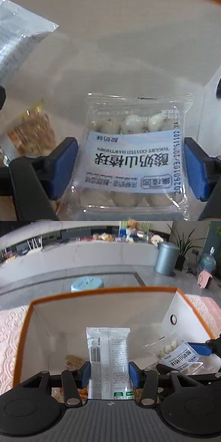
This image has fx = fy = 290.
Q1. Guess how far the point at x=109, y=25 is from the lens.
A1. Around 24.5 cm.

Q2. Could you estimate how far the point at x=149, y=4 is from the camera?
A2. 21.3 cm.

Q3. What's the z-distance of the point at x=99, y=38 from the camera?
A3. Somewhere near 26.4 cm.

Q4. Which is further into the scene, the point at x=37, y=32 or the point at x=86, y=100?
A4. The point at x=86, y=100.

